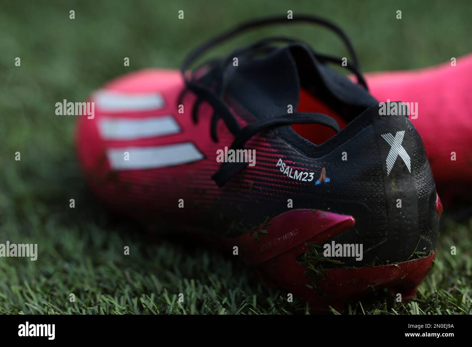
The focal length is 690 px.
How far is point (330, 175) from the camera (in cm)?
35.8
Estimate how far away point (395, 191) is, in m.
0.350
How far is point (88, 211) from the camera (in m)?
0.518
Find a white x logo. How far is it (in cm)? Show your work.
Position in the image: (396, 150)
Endpoints: (389, 174), (396, 132)
Span in pixels = √((396 - 389)² + (174 - 132)²) = 43 px
True span ≈ 2.1 cm
Distance = focal length × true span / span in pixels = 690 × 2.1 / 43 = 33.7 cm
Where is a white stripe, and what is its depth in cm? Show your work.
Position in the image: (153, 156)
Endpoints: (108, 160), (201, 153)
Span in pixels = √((201 - 108)² + (160 - 153)²) = 93 px
True span ≈ 6.1 cm
Distance = focal length × true span / span in pixels = 690 × 6.1 / 93 = 45.3 cm
